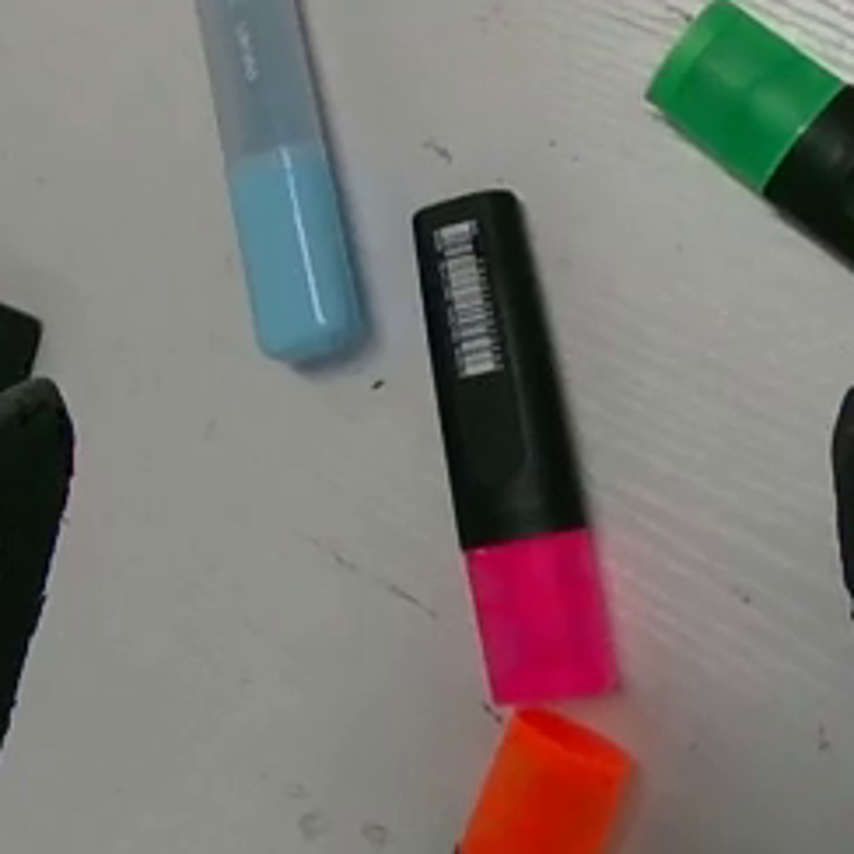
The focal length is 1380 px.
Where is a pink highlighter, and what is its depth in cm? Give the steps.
Position in the image: (509, 446)
Opposite edges: (457, 200), (559, 697)
Size in pixels = √((559 − 457)² + (697 − 200)²) = 507 px
Actual size ≈ 10.4 cm
Depth = focal length × actual size / size in pixels = 1380 × 10.4 / 507 = 28.3 cm
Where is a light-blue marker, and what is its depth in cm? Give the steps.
Position in the image: (288, 225)
Opposite edges: (220, 121), (316, 101)
Size in pixels = √((316 − 220)² + (121 − 101)²) = 98 px
Actual size ≈ 2.2 cm
Depth = focal length × actual size / size in pixels = 1380 × 2.2 / 98 = 31.0 cm
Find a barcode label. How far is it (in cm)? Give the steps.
Position in the image: (470, 299)
Opposite edges: (456, 226), (480, 371)
Size in pixels = √((480 − 456)² + (371 − 226)²) = 147 px
Actual size ≈ 3.1 cm
Depth = focal length × actual size / size in pixels = 1380 × 3.1 / 147 = 29.1 cm
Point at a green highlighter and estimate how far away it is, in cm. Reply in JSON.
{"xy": [803, 138], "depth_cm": 26.5}
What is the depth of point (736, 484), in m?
0.279
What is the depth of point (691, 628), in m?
0.280
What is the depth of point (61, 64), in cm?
34.6
